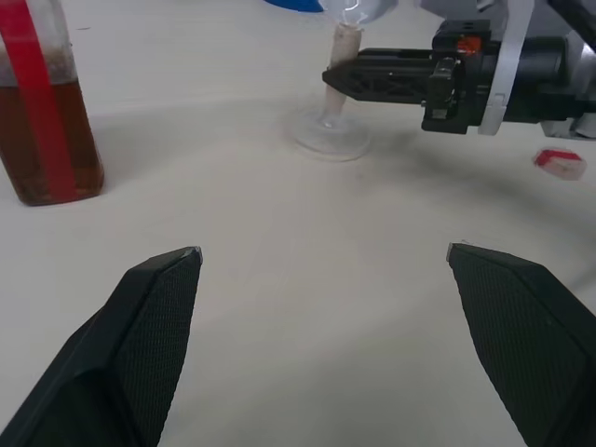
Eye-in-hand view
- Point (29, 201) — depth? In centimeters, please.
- 19.0 centimeters
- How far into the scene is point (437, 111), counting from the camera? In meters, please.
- 0.205 meters
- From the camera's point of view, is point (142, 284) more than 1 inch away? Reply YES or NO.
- YES
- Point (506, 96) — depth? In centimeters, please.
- 19.2 centimeters
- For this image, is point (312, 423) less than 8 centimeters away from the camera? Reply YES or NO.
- NO
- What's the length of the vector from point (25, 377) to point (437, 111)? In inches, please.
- 8.9 inches
